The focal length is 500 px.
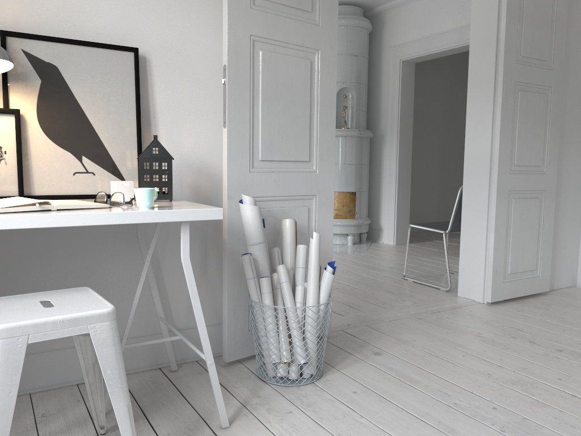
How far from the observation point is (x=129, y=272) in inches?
85.8

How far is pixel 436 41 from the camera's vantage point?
5.28m

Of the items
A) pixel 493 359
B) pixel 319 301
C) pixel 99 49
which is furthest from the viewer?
pixel 493 359

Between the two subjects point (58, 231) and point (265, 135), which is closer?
point (58, 231)

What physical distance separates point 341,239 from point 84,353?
177 inches

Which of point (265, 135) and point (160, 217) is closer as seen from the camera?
point (160, 217)

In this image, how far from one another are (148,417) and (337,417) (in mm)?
690

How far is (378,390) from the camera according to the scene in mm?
2079

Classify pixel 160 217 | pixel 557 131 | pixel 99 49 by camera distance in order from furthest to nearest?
pixel 557 131 > pixel 99 49 > pixel 160 217

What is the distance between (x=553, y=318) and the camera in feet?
10.2

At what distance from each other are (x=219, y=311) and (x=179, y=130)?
34.3 inches

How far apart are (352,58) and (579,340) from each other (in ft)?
13.0

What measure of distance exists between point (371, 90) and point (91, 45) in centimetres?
466

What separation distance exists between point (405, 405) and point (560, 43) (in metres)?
2.87

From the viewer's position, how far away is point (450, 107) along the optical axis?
24.2ft

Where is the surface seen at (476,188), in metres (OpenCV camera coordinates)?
(1.28, -0.19, 3.44)

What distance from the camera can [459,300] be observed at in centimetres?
349

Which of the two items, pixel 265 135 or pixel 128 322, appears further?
pixel 265 135

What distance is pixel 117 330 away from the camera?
4.51 ft

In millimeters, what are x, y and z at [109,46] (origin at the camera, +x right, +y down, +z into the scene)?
(-722, -676, 2003)

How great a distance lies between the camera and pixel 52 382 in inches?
81.1

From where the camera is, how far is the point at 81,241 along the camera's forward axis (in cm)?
207

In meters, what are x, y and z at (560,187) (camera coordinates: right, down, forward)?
(2.03, -0.21, 3.78)
